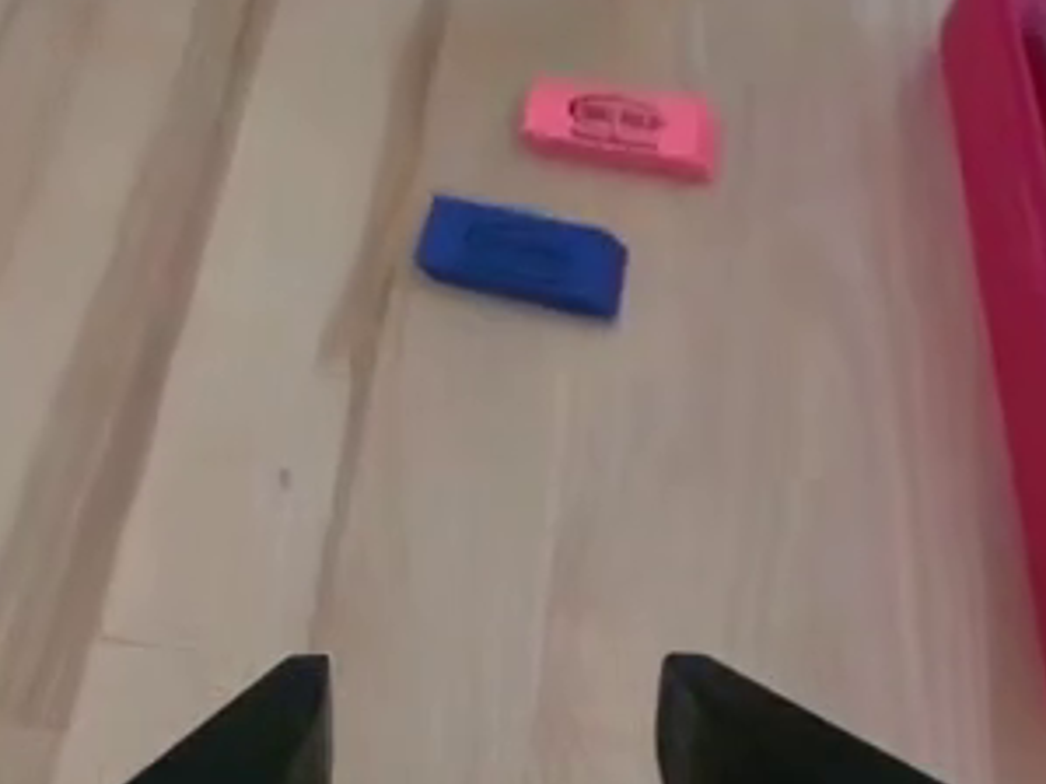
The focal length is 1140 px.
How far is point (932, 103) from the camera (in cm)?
29.7
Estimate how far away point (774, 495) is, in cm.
25.3
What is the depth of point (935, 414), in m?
0.261
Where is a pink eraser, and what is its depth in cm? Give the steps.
Position in the image: (638, 131)
Opposite edges: (526, 118), (714, 141)
Apparent size = sqrt((714 - 526)**2 + (141 - 118)**2) = 189 px
True size ~ 4.8 cm
Depth = focal length * true size / apparent size = 1140 * 4.8 / 189 = 29.0 cm
